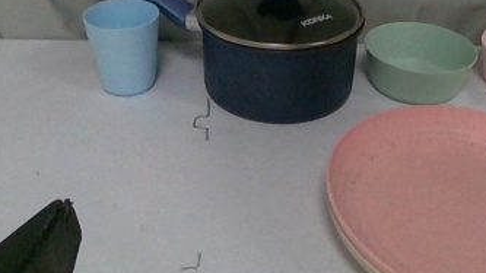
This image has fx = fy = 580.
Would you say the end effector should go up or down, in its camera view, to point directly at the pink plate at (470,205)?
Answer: down
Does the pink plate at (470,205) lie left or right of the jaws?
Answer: right
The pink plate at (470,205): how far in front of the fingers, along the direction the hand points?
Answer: 0.276 metres
